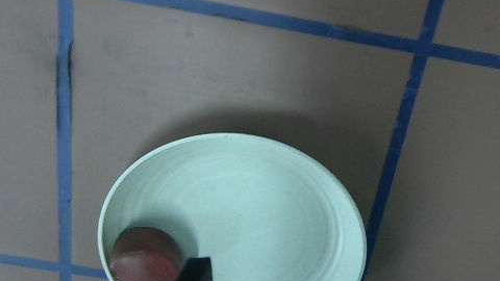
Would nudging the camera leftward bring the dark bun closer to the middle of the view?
Yes.
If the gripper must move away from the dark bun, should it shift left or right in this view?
Right.
